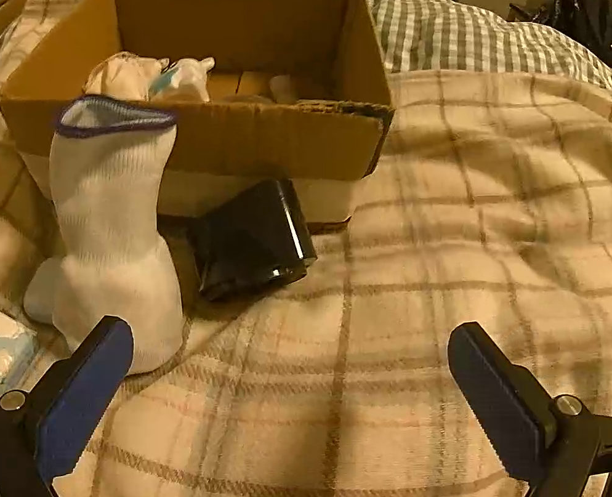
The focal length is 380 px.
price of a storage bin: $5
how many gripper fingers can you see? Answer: two
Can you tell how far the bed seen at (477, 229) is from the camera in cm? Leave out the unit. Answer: 23.2
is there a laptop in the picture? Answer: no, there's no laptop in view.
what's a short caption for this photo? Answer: gripper reaching over a cluttered blanket
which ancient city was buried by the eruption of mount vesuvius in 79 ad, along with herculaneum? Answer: pompeii
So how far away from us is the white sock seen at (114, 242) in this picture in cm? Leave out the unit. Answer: 14.4
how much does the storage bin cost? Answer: $5
